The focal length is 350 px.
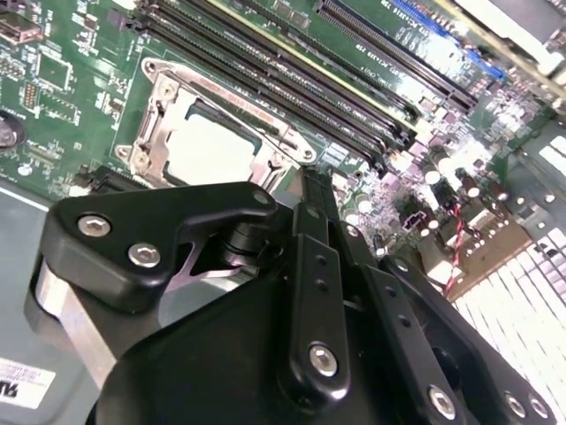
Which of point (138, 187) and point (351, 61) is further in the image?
point (138, 187)

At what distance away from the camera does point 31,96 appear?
192 millimetres

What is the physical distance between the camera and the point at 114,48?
17.4cm

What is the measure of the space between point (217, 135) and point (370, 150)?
0.083 metres

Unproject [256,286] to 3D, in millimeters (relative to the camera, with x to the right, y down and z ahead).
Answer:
(-6, 19, 85)

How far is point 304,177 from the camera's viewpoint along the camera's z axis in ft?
0.503

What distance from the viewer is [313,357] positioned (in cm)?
6.5

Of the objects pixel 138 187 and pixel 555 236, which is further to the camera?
pixel 138 187

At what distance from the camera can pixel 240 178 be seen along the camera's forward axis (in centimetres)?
20.4

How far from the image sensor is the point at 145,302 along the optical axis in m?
0.073

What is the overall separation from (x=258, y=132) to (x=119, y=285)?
0.134m

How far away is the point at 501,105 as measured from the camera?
176 mm

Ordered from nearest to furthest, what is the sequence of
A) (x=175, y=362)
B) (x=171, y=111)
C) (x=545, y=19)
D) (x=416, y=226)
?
(x=175, y=362), (x=545, y=19), (x=171, y=111), (x=416, y=226)

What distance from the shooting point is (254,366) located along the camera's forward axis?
66 millimetres

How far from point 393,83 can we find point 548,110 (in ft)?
0.264

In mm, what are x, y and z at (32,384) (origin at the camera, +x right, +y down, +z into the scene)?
(-117, 82, 162)

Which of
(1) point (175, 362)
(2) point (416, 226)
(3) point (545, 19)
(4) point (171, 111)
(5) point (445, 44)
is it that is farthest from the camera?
(2) point (416, 226)

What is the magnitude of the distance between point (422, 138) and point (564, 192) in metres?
0.070

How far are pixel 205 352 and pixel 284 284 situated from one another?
30 mm

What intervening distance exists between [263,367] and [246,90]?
0.146 meters

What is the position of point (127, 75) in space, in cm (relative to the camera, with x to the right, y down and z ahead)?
(-8.0, -7.0, 18.1)

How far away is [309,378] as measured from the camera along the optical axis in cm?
6.0
